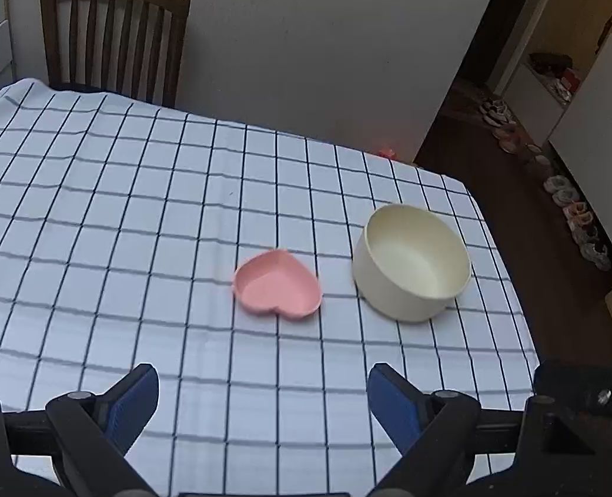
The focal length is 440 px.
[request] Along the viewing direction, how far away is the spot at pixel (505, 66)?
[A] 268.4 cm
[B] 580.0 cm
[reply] A
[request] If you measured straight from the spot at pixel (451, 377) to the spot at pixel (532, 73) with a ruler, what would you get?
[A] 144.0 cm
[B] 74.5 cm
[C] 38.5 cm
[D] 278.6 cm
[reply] D
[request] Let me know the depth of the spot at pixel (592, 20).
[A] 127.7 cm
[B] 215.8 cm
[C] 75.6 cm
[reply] B
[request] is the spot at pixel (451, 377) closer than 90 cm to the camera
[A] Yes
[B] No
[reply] A
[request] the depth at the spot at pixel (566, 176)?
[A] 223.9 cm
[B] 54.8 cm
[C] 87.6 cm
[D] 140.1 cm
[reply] A
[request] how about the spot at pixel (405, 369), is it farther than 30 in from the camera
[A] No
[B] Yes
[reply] A
